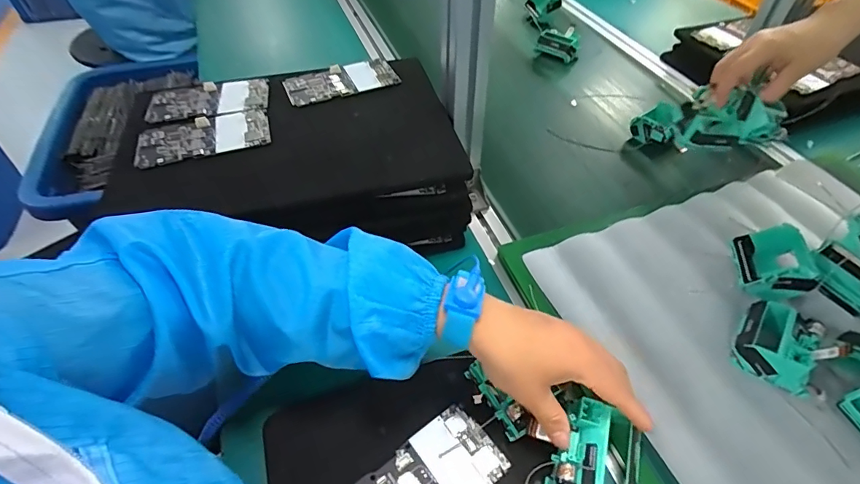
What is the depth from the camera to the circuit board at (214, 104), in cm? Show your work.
Edges: (146, 108), (268, 92)
Physical span across the line of sight: about 13.9 cm
Span in pixels = sqrt((268 - 146)^2 + (108 - 92)^2) = 123 px
Focal length: about 460 px
Depth = focal length * physical span / span in pixels = 460 * 13.9 / 123 = 52.0 cm
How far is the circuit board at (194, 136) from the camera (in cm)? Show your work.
Edges: (135, 150), (269, 123)
Physical span across the line of sight: about 14.2 cm
Span in pixels = sqrt((269 - 135)^2 + (150 - 123)^2) = 137 px
Depth = focal length * physical span / span in pixels = 460 * 14.2 / 137 = 47.7 cm
